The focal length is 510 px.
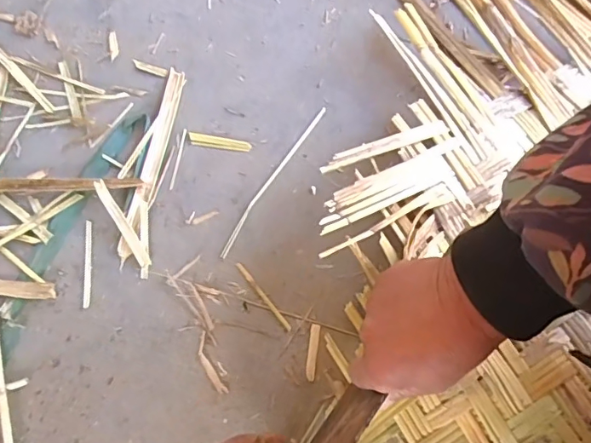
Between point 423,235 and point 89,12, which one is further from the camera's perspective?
point 89,12

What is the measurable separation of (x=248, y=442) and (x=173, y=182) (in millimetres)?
298

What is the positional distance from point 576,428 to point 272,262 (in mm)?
316

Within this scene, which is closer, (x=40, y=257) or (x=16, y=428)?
(x=16, y=428)

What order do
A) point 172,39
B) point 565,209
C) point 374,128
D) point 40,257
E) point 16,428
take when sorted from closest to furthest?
1. point 565,209
2. point 16,428
3. point 40,257
4. point 374,128
5. point 172,39

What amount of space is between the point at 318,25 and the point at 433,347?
47.9cm

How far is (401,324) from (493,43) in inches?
17.23

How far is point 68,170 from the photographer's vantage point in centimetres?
57.3

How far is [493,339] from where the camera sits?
296 millimetres

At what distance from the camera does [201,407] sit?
0.472 meters

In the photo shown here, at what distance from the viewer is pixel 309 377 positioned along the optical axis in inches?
18.88

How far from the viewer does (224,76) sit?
2.043 feet

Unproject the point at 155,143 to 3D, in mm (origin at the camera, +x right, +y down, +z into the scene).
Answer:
(-160, -89, 578)

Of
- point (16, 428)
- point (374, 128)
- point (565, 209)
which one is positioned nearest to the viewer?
point (565, 209)

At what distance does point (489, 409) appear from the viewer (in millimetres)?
454

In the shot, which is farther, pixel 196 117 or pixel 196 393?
pixel 196 117

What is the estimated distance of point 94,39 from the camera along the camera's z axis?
64.8 centimetres

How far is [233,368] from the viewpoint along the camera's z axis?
48.6cm

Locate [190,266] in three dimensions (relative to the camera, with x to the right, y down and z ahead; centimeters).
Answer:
(-10.9, 4.6, 52.4)

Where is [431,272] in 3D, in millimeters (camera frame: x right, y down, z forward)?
(88, 33, 327)

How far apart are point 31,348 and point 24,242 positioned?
0.370 ft

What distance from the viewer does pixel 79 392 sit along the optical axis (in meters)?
0.477

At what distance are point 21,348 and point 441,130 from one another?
0.485 meters
